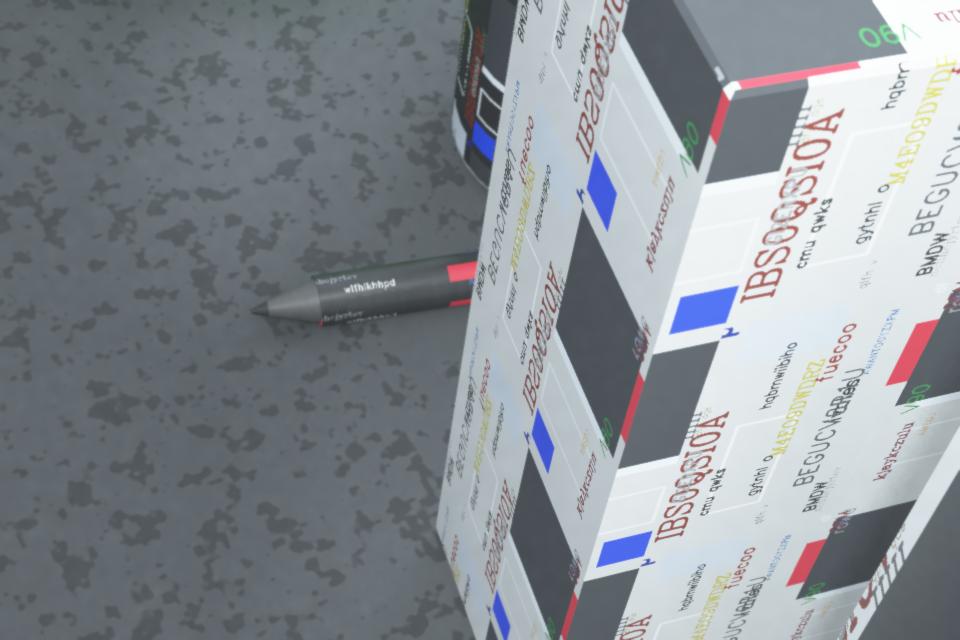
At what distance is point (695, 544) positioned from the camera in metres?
0.29

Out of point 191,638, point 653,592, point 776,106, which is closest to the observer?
point 776,106

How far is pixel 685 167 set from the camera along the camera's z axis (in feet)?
0.70

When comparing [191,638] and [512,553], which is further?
[191,638]

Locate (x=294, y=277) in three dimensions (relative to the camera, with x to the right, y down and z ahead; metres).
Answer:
(-0.047, -0.011, 0.427)

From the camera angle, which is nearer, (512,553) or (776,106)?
(776,106)

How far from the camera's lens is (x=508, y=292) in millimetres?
296

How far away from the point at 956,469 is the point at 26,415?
0.25 meters

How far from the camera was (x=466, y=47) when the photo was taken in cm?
43.0

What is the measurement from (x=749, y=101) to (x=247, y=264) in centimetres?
24.7

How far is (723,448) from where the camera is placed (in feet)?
0.87

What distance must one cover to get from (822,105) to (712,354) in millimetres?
49

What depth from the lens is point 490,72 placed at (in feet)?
1.37

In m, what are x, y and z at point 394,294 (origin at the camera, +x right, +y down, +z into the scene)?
(-0.021, -0.006, 0.413)

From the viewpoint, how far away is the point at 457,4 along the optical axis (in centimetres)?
49.7

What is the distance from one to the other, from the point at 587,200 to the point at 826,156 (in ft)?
0.15

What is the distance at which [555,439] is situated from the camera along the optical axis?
286 mm

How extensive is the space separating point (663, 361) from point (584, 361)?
28 millimetres

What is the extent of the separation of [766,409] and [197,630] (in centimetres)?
15.8

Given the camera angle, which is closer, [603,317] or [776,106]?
[776,106]

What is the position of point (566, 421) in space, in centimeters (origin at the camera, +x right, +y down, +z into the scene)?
(1.4, 1.7, 27.8)

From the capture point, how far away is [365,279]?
0.41 m

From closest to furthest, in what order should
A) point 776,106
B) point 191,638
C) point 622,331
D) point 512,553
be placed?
1. point 776,106
2. point 622,331
3. point 512,553
4. point 191,638
